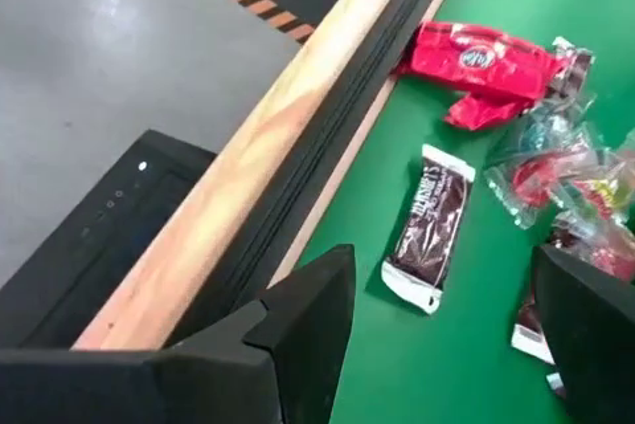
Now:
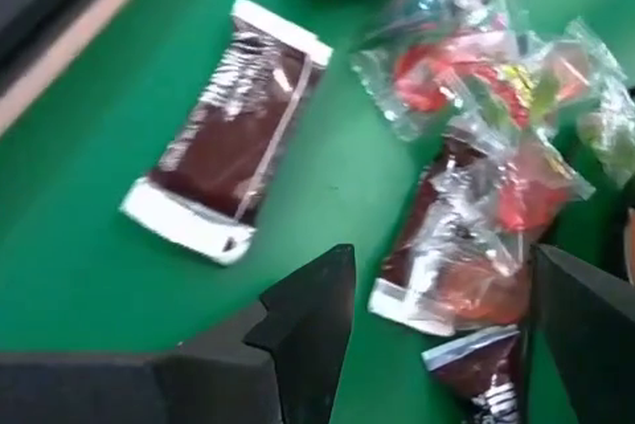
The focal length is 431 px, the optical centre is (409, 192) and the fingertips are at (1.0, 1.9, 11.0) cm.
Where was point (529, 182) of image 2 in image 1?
[613, 256]
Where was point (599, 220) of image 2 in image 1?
out of view
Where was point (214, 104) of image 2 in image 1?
[419, 213]
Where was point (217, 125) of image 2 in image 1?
[421, 227]
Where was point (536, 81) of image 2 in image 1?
[615, 189]
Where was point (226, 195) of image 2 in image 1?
[428, 270]
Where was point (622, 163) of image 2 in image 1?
out of view
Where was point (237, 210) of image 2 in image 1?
[435, 279]
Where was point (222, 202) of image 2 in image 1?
[426, 274]
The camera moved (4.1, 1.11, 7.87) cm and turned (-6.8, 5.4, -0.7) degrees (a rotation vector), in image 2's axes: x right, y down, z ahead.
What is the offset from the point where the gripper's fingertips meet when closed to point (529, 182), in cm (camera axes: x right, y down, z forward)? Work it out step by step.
Same point in image 1: (613, 256)
Lens distortion: small
With the camera's turn undone = (613, 256) rotated by (6.8, -5.4, 0.7) degrees = (563, 205)
Disparity in x = 563 - 529 = 34 px
Pixels from centre = 563 - 409 = 154 px
Depth = (focal length * move right - pixels from centre * move ahead) / disparity = (431 * 4.1 - 154 * 7.87) / 34 = (1767.1 - 1211.98) / 34 = 555.12 / 34 = 16.3 cm
Right of the camera = (x - centre x) * depth / focal length = (529 - 409) * 16.3 / 431 = 4.5 cm
Down from the camera = (y - centre y) * depth / focal length = (182 - 192) * 16.3 / 431 = -0.4 cm
From the fingertips = (right, down, depth) - fingertips = (4.5, -0.4, 16.3) - (1.0, 1.9, 11.0) = (3.5, -2.3, 5.3) cm
Between the fingers? no
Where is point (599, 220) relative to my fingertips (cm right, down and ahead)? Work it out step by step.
Same point in image 1: out of view, so can't triangulate
Depth ~ 18.4 cm
Right of the camera = (x - centre x) * depth / focal length = (599 - 409) * 18.4 / 431 = 8.1 cm
Down from the camera = (y - centre y) * depth / focal length = (220 - 192) * 18.4 / 431 = 1.2 cm
From the fingertips = (right, down, depth) - fingertips = (8.1, 1.2, 18.4) - (1.0, 1.9, 11.0) = (7.1, -0.7, 7.4) cm
Between the fingers? no
